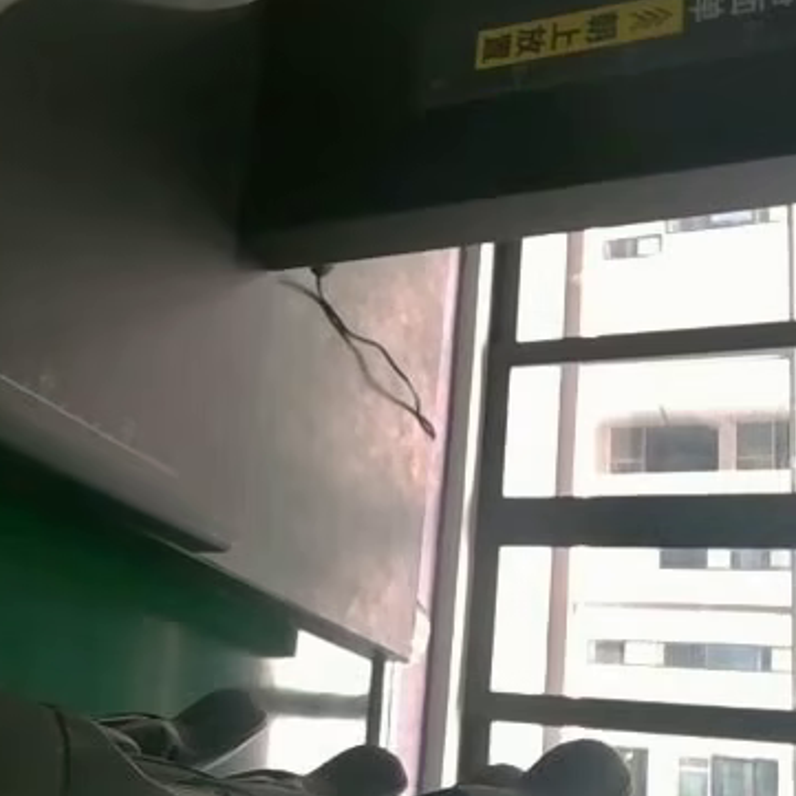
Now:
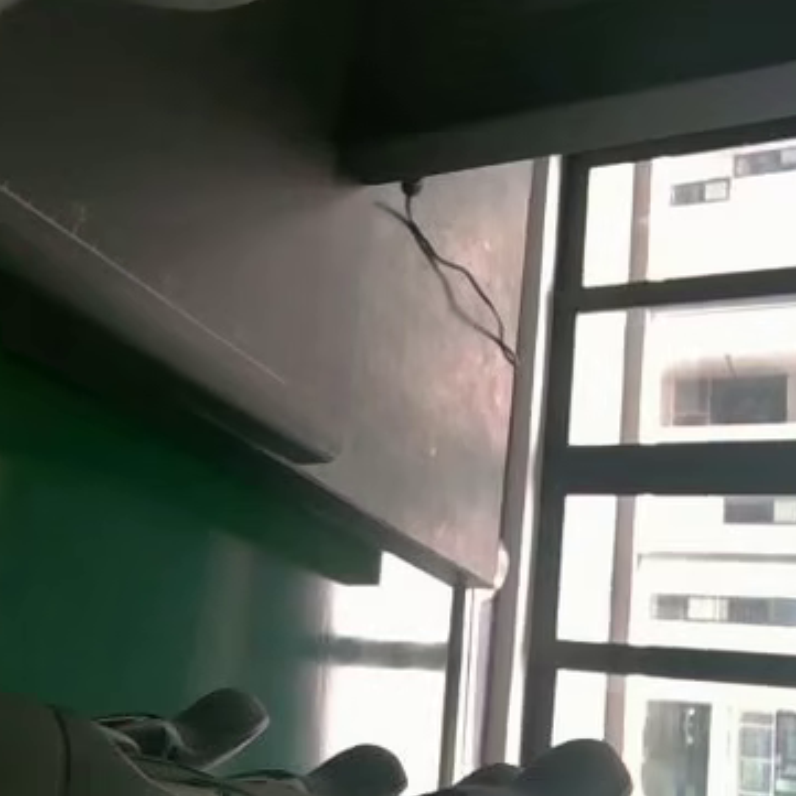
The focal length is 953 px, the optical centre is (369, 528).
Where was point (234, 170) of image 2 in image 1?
[124, 264]
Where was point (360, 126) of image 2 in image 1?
[262, 214]
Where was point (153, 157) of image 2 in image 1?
[32, 256]
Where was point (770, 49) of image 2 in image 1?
[658, 155]
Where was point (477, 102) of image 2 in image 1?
[377, 194]
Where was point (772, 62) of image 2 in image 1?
[660, 168]
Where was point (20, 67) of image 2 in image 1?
out of view
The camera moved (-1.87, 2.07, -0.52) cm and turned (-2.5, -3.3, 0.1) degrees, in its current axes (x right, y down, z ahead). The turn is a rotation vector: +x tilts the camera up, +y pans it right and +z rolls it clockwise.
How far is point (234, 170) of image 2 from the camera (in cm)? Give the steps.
Same point in image 1: (124, 264)
Lens distortion: small
Without the rotation = (124, 264) rotated by (2.5, 3.3, -0.1) degrees = (178, 223)
Shift in x = 178 - 234 = -56 px
Pixels from centre = 178 - 369 = -191 px
Depth = (focal length * move right - pixels from centre * move ahead) / shift = (953 * (-1.87) - (-191) * (-0.52)) / (-56) = (-1782.11 - 99.32) / (-56) = -1881.43 / (-56) = 33.6 cm
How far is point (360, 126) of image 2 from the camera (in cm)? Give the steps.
Same point in image 1: (262, 214)
Lens distortion: small
Without the rotation = (262, 214) rotated by (2.5, 3.3, -0.1) degrees = (315, 169)
Shift in x = 315 - 360 = -45 px
Pixels from centre = 315 - 369 = -54 px
Depth = (focal length * move right - pixels from centre * move ahead) / shift = (953 * (-1.87) - (-54) * (-0.52)) / (-45) = (-1782.11 - 28.08) / (-45) = -1810.19 / (-45) = 40.2 cm
